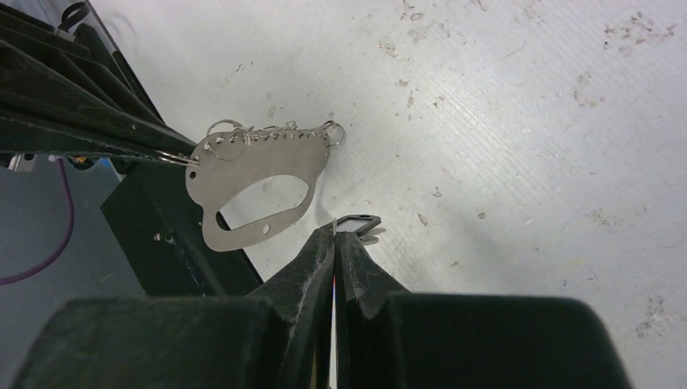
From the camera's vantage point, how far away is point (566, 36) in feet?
0.815

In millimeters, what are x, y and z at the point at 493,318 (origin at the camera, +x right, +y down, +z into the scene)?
(14, 12, 33)

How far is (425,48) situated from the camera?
0.285 meters

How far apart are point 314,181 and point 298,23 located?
15.3 cm

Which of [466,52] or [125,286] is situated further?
[125,286]

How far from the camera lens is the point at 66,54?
0.177m

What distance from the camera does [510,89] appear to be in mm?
261

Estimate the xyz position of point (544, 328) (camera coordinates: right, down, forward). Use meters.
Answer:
(0.019, 0.012, 0.032)

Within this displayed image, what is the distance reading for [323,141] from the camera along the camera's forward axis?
301 millimetres

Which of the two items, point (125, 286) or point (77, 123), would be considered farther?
point (125, 286)

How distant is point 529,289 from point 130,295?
0.412 m

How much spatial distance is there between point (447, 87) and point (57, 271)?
520 millimetres

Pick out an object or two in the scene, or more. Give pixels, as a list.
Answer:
- black-headed key (362, 221)

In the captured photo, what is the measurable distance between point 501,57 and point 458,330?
28.2 cm

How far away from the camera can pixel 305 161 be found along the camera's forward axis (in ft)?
0.900

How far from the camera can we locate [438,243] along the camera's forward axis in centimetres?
27.8

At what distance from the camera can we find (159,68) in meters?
0.397

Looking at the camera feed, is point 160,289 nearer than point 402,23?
No
